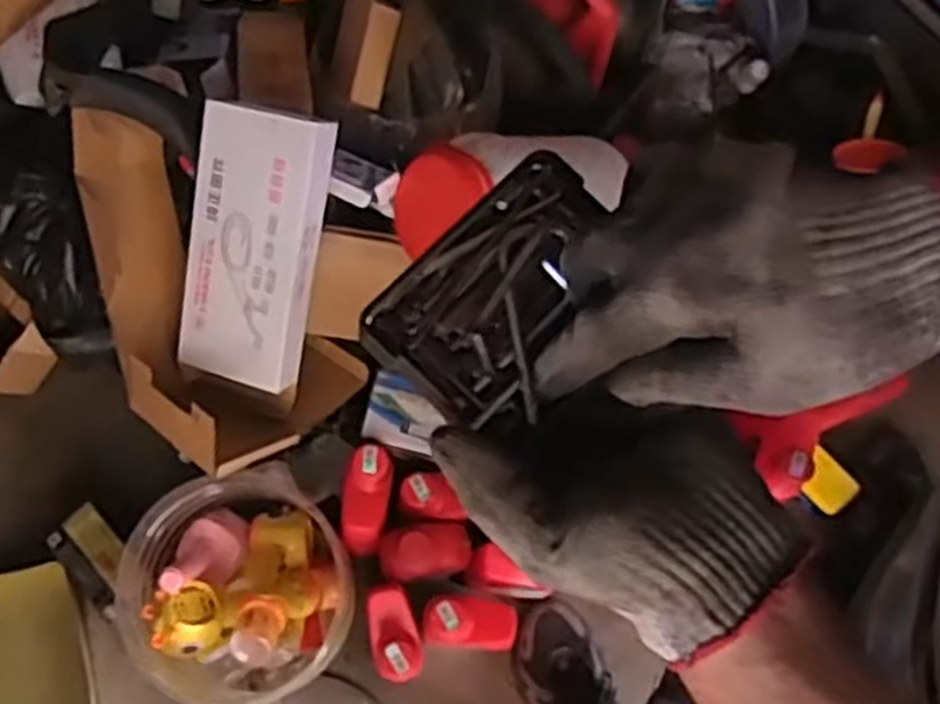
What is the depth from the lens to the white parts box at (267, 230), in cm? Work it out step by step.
Edges: (273, 111), (228, 384)
Actual size parallel to the image plane ≈ 31.8 cm
Size in pixels = √((273 - 228)² + (384 - 111)²) = 277 px
Focal length ≈ 950 px
Depth = focal length × actual size / size in pixels = 950 × 31.8 / 277 = 109.1 cm
